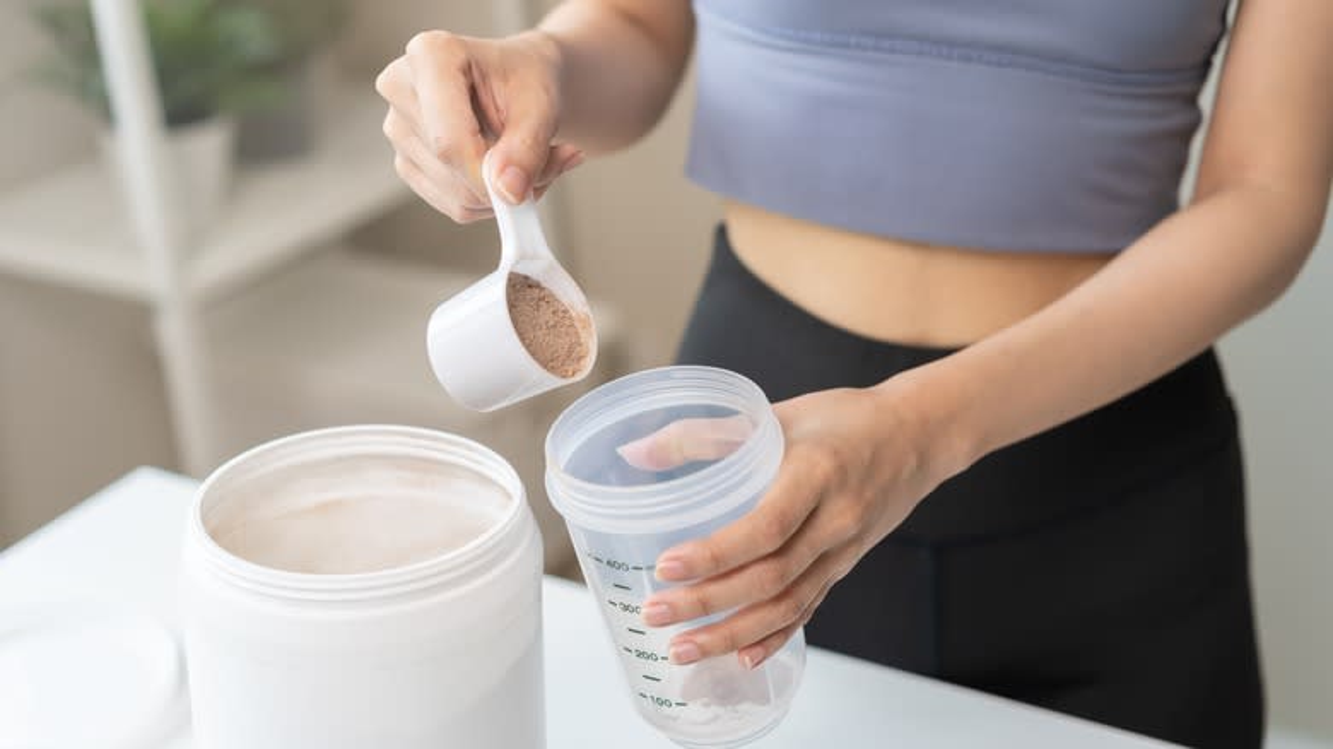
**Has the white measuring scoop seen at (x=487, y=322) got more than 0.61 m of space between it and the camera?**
Yes

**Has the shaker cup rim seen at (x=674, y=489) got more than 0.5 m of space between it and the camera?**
Yes

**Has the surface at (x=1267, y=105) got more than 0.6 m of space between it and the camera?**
Yes

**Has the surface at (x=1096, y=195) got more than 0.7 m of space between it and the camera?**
Yes

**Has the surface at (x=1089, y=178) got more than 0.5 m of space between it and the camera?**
Yes

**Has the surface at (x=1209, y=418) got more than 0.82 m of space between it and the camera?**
Yes

